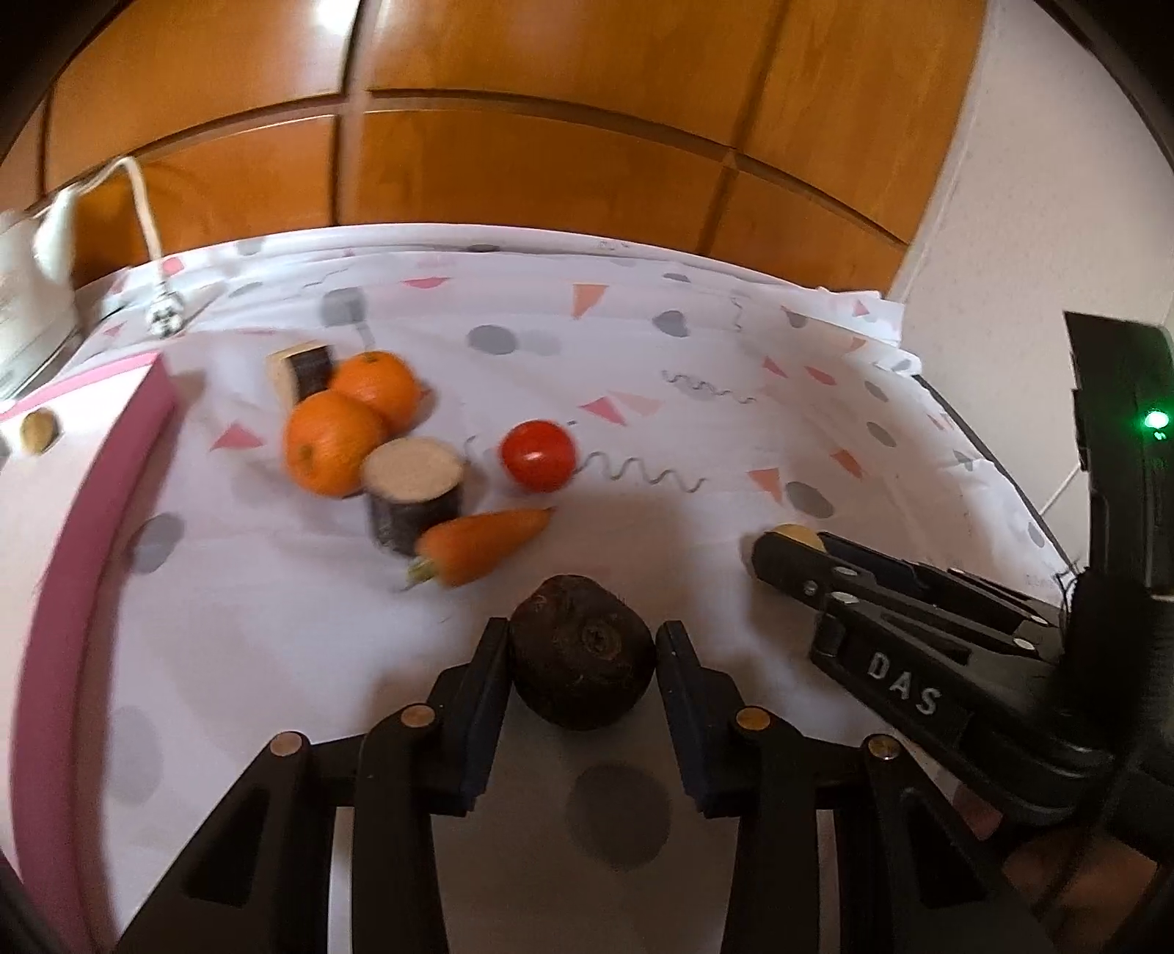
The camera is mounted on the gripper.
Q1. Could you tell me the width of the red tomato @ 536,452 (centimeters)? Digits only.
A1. 2.7

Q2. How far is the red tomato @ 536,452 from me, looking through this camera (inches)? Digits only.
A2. 6.7

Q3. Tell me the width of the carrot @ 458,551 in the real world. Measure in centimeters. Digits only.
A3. 1.9

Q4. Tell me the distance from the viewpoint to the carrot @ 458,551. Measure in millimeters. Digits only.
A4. 132

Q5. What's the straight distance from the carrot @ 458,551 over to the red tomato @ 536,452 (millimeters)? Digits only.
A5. 55

